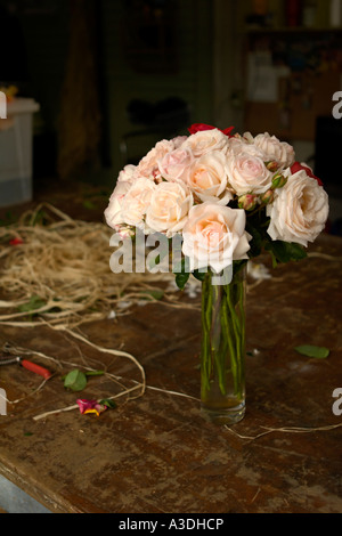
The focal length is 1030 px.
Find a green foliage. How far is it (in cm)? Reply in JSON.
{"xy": [314, 351], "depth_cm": 164.2}
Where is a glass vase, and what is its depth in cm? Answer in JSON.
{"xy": [224, 349], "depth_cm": 140.5}
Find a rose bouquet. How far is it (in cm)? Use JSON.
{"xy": [221, 225], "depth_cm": 126.6}
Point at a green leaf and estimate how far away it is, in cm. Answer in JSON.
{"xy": [285, 251], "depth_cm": 134.4}
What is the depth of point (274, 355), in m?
1.645
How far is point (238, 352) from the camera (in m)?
1.408
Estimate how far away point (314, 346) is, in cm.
166.9
